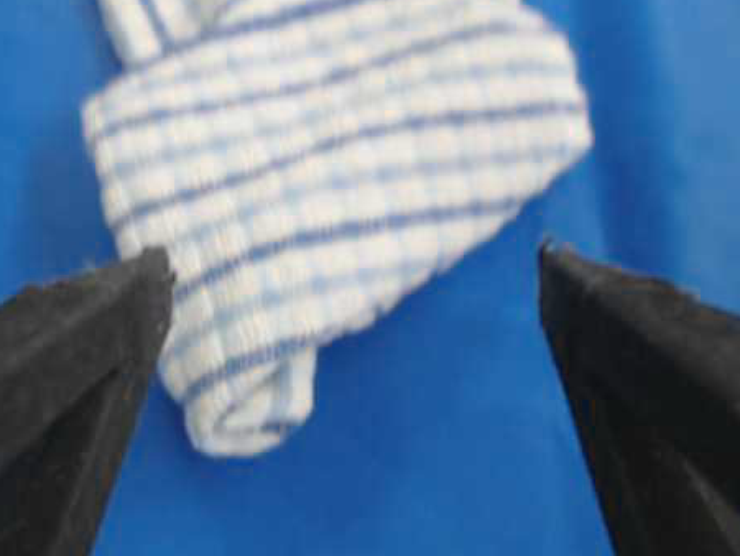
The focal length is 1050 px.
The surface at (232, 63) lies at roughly 30.3 cm from the camera.
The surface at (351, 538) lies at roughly 28.8 cm from the camera.
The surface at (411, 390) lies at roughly 30.7 cm from the camera.
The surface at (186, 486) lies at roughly 29.0 cm from the camera.
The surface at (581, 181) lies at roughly 34.3 cm from the camera.
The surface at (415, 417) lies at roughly 30.3 cm from the camera.
